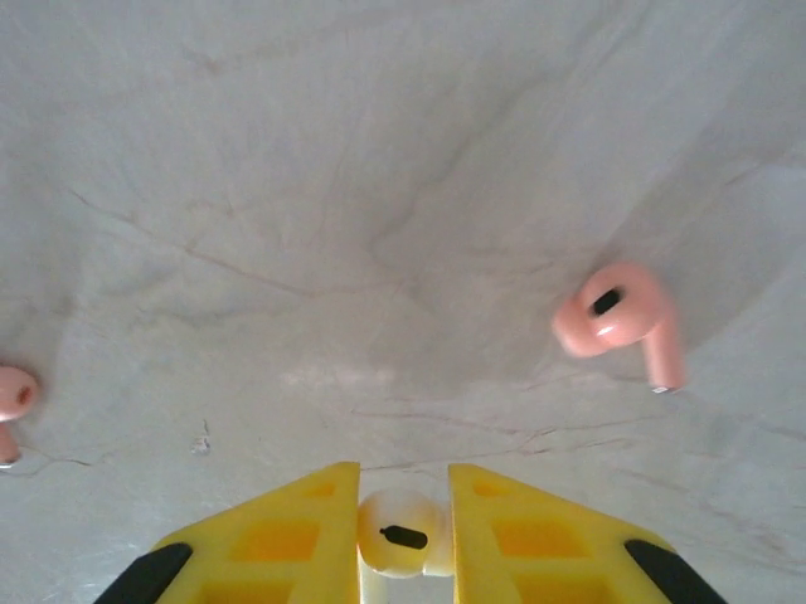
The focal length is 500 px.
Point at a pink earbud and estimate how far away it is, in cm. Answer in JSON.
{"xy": [622, 307], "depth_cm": 9.3}
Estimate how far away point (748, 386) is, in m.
0.11
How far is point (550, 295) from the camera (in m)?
0.11
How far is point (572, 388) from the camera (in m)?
0.11
